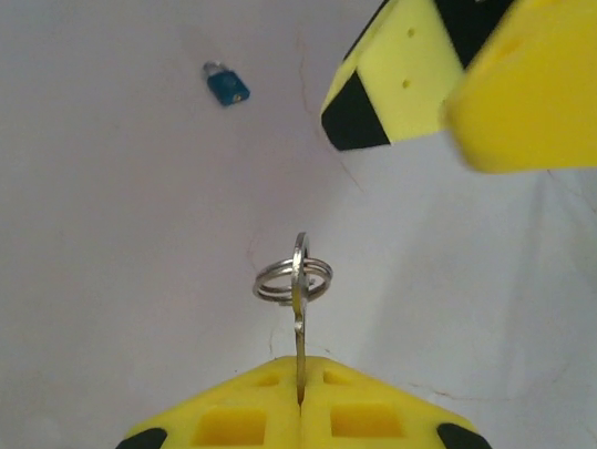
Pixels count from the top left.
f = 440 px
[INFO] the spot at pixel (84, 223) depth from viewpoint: 25.9 centimetres
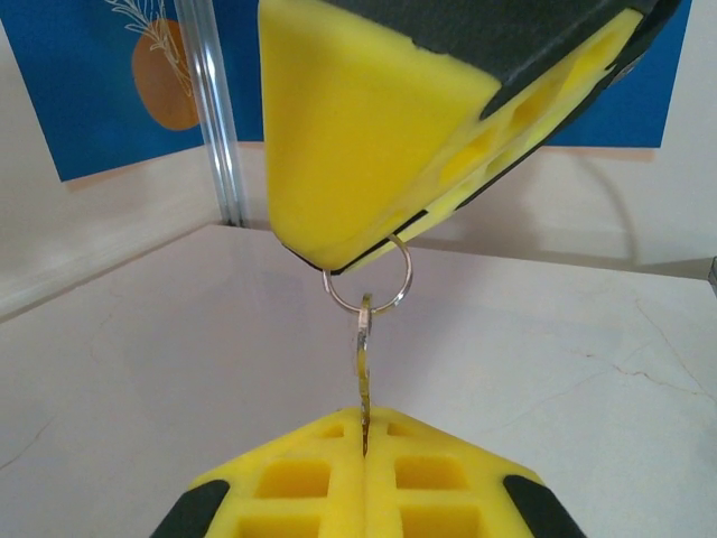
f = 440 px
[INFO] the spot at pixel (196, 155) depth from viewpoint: 74.4 centimetres
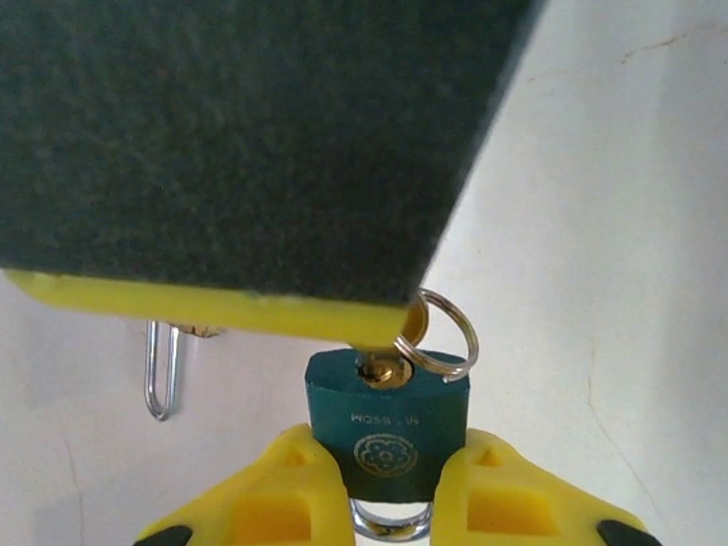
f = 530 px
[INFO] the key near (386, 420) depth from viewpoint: 7.6 centimetres
